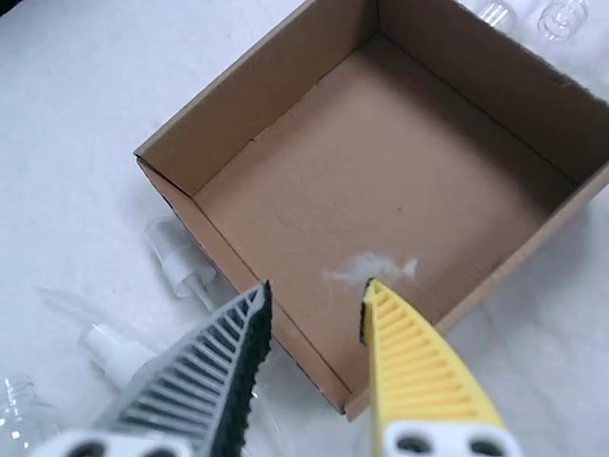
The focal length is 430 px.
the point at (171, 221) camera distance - 9.6 in
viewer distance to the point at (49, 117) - 11.4 in
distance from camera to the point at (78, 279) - 9.5 in
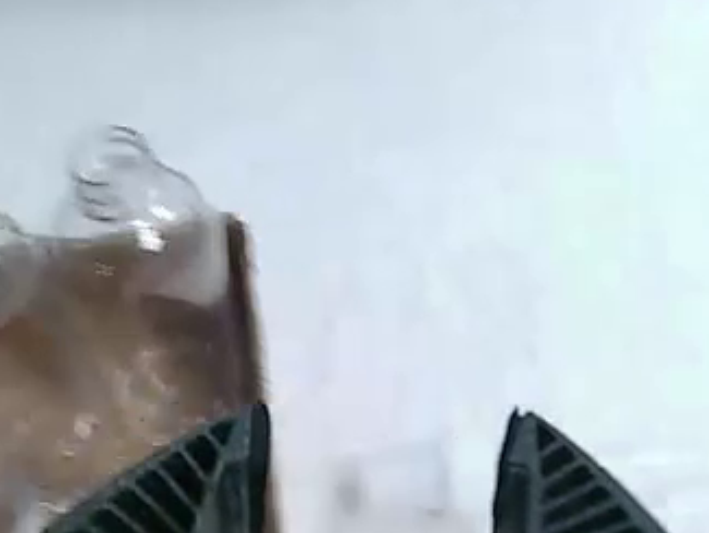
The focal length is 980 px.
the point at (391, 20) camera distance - 16.3 in
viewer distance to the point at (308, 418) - 11.9 in
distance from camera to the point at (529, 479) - 4.7 in
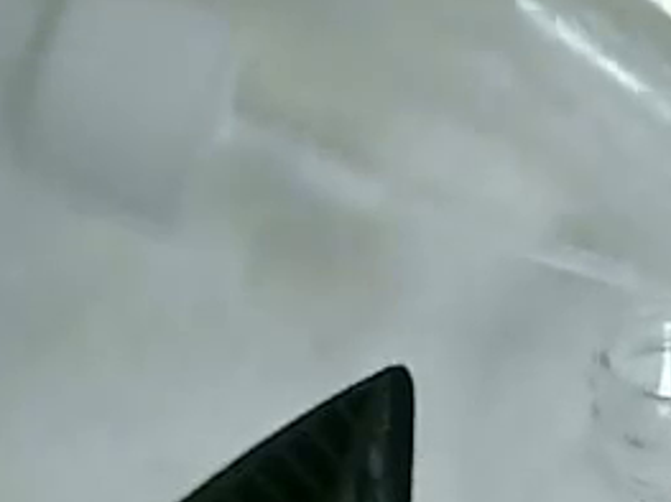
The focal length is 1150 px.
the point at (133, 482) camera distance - 6.0 in
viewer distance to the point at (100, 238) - 5.5 in
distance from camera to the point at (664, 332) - 5.9 in
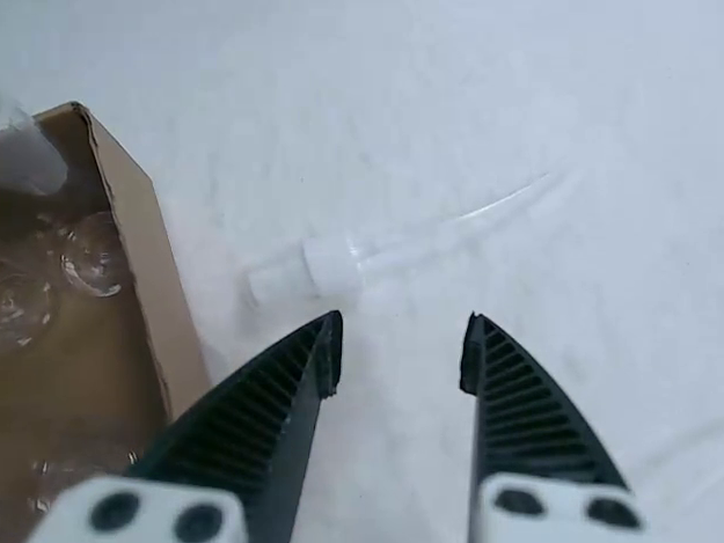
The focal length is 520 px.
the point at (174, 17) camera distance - 10.8 in
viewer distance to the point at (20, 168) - 6.0 in
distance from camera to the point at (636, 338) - 7.4 in
